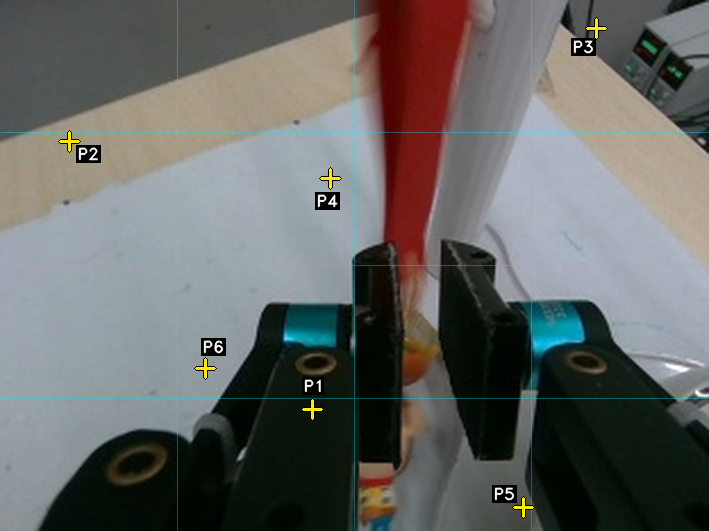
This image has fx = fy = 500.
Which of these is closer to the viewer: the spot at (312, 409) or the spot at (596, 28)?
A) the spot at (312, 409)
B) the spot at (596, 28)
A
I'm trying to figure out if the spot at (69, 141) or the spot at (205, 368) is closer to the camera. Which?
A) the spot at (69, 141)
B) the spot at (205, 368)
B
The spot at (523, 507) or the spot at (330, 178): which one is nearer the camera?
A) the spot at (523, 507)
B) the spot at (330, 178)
A
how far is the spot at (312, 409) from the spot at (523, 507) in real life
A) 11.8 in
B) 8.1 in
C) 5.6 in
C
